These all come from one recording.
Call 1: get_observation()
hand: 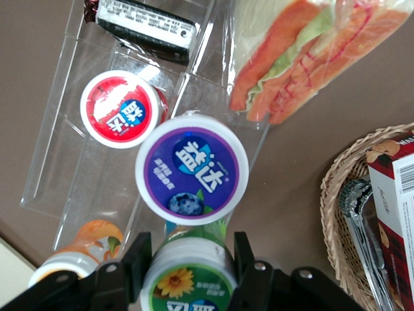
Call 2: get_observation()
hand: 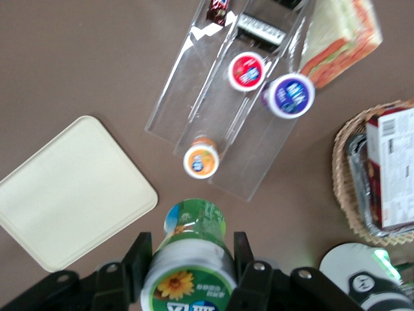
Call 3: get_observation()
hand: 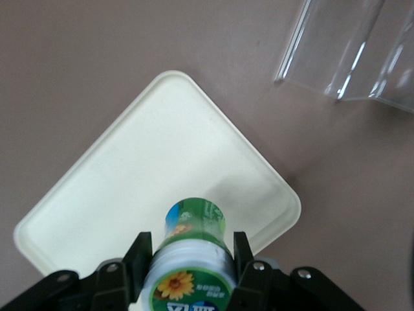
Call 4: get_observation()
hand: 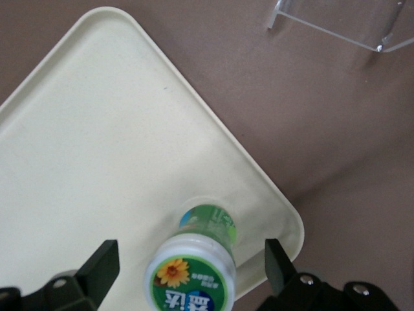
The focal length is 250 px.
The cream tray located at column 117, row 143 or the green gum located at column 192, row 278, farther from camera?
cream tray
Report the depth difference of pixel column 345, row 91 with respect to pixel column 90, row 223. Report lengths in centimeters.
-4.0
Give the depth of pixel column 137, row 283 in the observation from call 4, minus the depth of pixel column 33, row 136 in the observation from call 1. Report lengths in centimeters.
-10.3
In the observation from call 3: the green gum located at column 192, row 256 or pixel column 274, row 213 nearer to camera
green gum located at column 192, row 256
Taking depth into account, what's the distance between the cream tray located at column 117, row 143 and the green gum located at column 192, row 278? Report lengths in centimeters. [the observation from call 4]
13.9
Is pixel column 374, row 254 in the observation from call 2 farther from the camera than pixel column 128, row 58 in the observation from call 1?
Yes.
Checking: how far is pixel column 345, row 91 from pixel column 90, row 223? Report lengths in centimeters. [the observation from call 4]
25.6
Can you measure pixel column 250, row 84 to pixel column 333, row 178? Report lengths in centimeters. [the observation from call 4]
10.5
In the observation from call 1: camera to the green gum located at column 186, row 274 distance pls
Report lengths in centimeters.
12.8
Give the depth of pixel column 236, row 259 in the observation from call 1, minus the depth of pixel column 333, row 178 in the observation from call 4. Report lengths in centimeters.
-7.6
